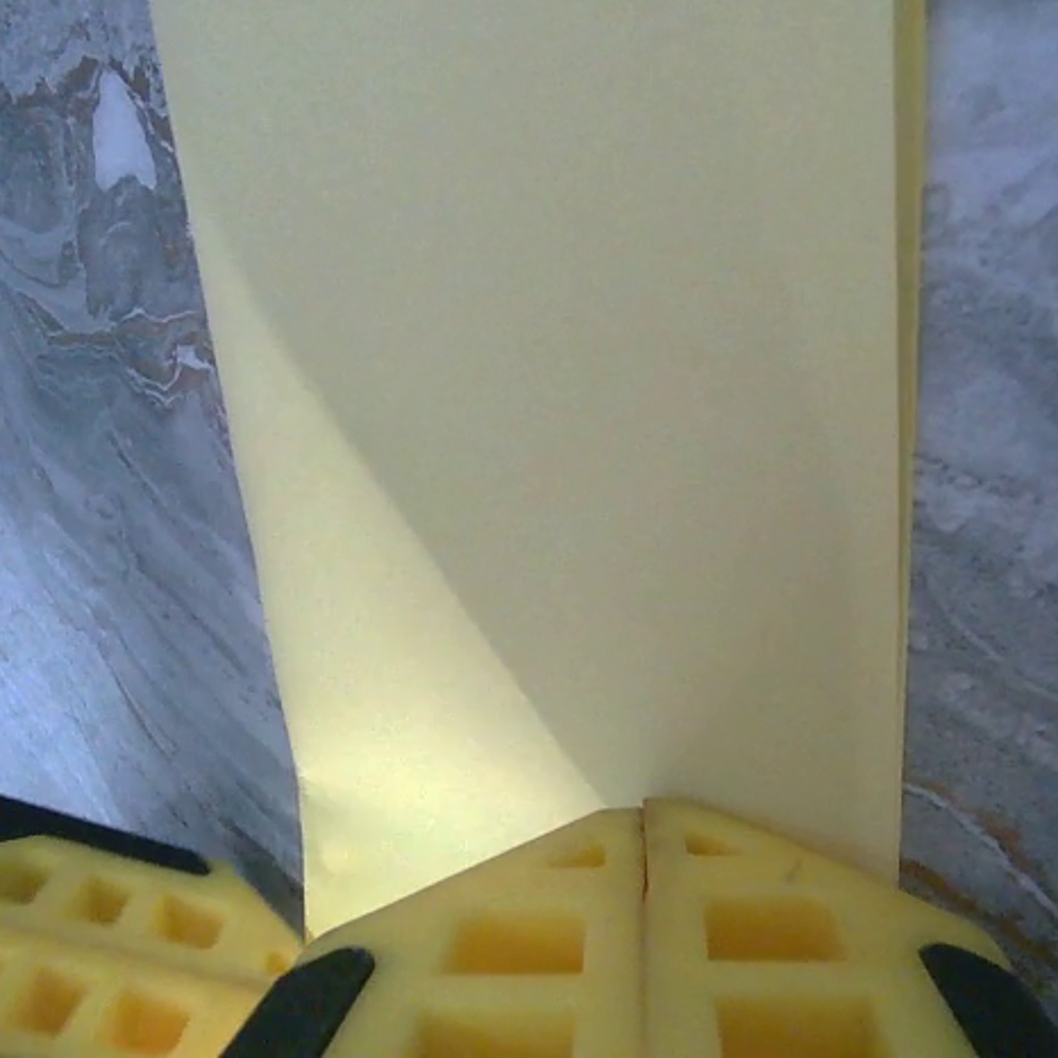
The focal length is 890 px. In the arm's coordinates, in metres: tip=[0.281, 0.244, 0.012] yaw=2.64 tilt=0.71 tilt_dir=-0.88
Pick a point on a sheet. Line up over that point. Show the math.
Sheet: pixel (593, 355)
Going straight down, the gripper lands at: (658, 842)
Offset right in the picture ≈ -0.006 m
Offset up in the picture ≈ 0.052 m
Picture right, in the arm's axes = (cos(yaw), sin(yaw)) = (cos(2.64), sin(2.64)) = (-0.877, 0.481)
Picture up, in the arm's axes = (-sin(yaw), cos(yaw)) = (-0.481, -0.877)
Move = offset right × picture right + offset up × picture up = -0.006 × (-0.877, 0.481) + 0.052 × (-0.481, -0.877) = (-0.020, -0.048) m
New position = tip + move = (0.281, 0.244) + (-0.020, -0.048) = (0.261, 0.196) m
Length of the move = √((-0.020)² + (-0.048)²) = 0.052 m
Lined up already (within 0.02 m)? 0.052 ≥ 0.02, so no
